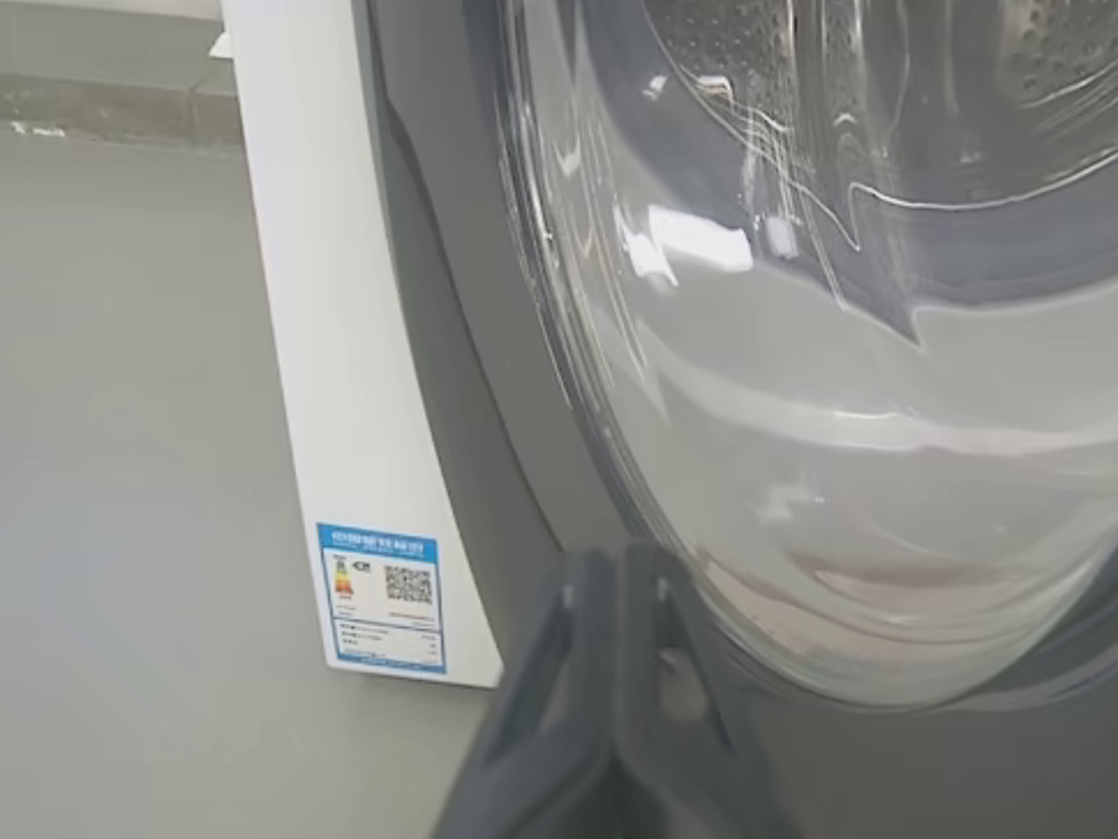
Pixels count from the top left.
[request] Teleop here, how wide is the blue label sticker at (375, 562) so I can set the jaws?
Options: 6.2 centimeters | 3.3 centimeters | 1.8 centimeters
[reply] 6.2 centimeters
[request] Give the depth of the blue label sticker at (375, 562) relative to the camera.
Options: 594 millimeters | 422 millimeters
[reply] 594 millimeters
